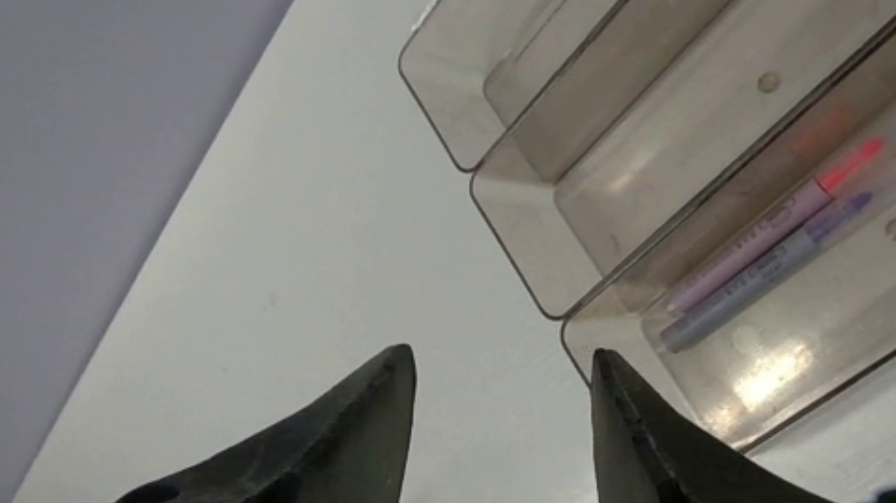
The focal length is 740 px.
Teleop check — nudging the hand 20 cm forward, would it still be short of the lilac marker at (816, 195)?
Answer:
no
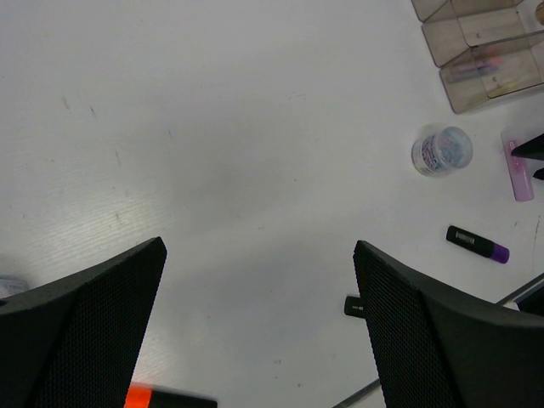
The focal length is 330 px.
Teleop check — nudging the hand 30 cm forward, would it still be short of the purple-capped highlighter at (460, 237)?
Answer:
no
